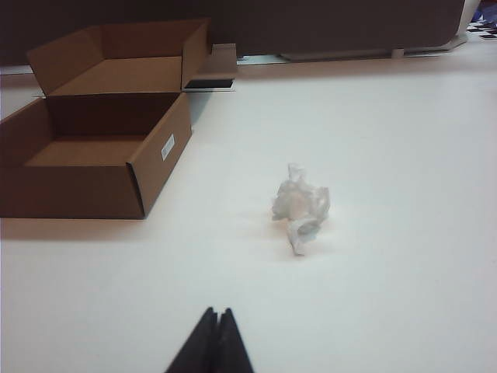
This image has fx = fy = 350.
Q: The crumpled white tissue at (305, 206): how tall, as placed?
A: ~2 cm
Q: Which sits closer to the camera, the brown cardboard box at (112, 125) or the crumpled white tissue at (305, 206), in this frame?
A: the crumpled white tissue
